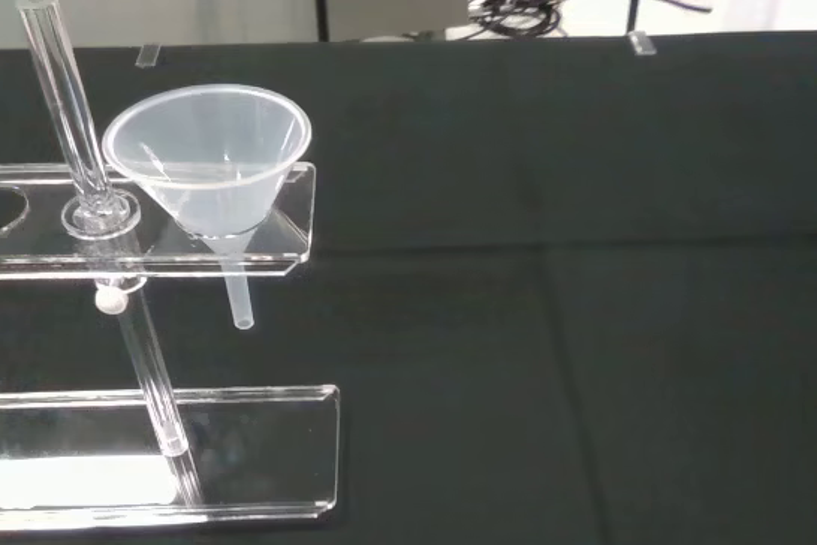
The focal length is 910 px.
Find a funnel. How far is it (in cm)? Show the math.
Position in the image: (213, 150)
Opposite edges: (179, 225), (308, 123)
Size in the image = sqrt((308 - 179)^2 + (225 - 123)^2) = 164 px
Actual size ≈ 7.4 cm
Depth = focal length * actual size / size in the image = 910 * 7.4 / 164 = 41.1 cm
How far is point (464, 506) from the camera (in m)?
0.537
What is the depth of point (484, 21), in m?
2.231
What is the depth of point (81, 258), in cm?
40.9
